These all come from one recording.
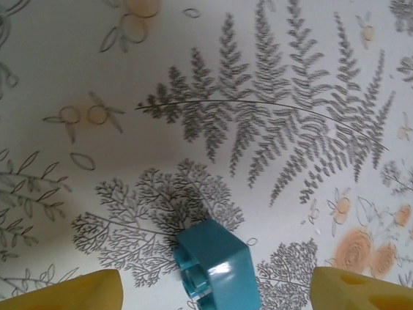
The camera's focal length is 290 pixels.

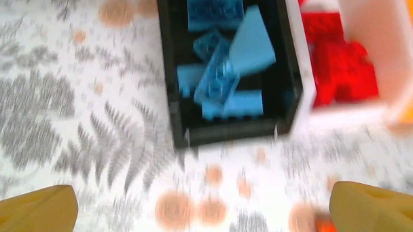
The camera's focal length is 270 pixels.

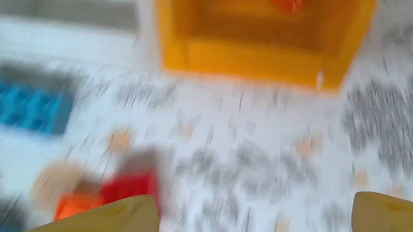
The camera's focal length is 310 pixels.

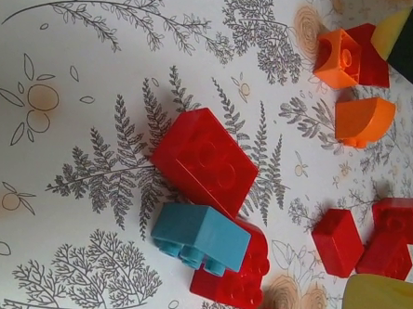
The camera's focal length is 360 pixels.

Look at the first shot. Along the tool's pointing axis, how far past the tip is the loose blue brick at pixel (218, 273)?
Looks like 0.008 meters.
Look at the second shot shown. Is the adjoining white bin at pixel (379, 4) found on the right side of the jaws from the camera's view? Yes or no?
Yes.
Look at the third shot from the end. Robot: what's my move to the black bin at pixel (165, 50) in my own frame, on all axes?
I'd say 0.031 meters left, 0.009 meters up and 0.157 meters forward.
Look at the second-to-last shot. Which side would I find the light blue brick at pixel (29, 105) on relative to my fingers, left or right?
Looks like left.
